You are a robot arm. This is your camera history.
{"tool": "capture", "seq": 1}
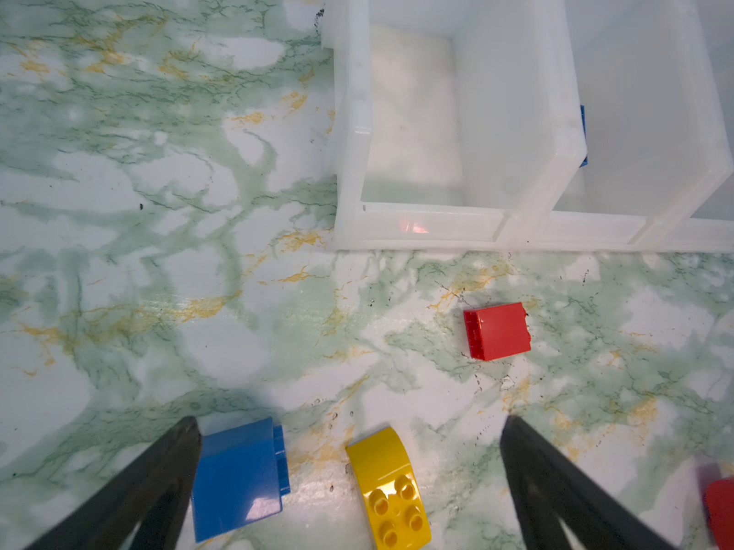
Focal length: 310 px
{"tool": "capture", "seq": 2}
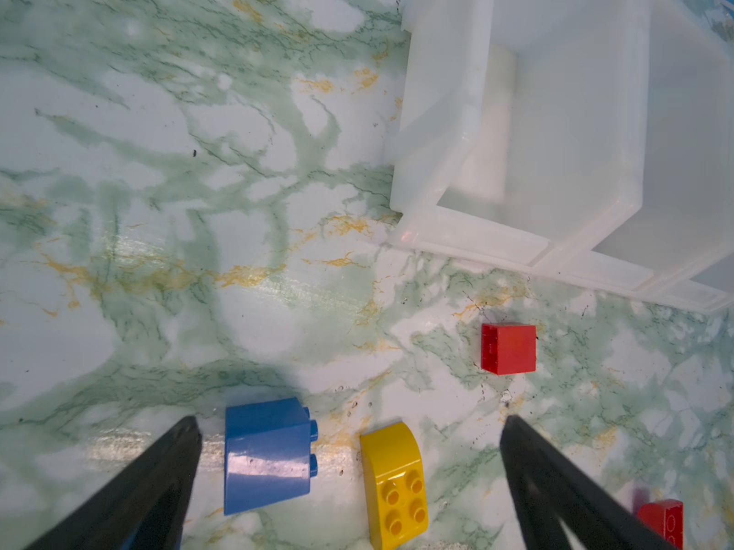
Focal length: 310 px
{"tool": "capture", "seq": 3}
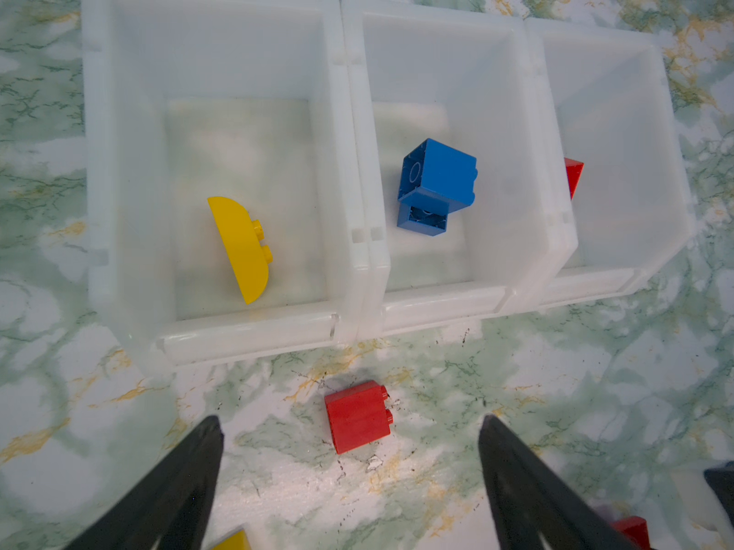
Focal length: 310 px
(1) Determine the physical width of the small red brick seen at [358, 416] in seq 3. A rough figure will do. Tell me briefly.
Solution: The estimated width of the small red brick seen at [358, 416] in seq 3 is 40 mm.
